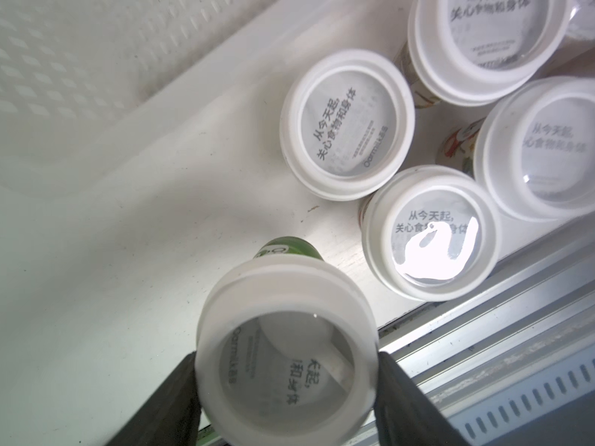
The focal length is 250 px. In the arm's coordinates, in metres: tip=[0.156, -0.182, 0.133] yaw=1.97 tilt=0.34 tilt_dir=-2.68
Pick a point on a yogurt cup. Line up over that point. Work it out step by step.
Yogurt cup: at (348, 109)
Spot straight below the gripper: (290, 363)
Offset right in the image ~ 0.032 m
Offset up in the image ~ 0.101 m
Image right, in the arm's axes = (cos(yaw), sin(yaw)) = (cos(1.97), sin(1.97)) = (-0.389, 0.921)
Image up, in the arm's axes = (-sin(yaw), cos(yaw)) = (-0.921, -0.389)
Move = offset right * image right + offset up * image up = 0.032 * (-0.389, 0.921) + 0.101 * (-0.921, -0.389) = (-0.105, -0.010) m
Target = tip + move = (0.156, -0.182) + (-0.105, -0.010) = (0.051, -0.192) m
Distance to move = sqrt((-0.105)**2 + (-0.010)**2) = 0.105 m
Already lined up (within 0.02 m)? 0.105 >= 0.02, so no
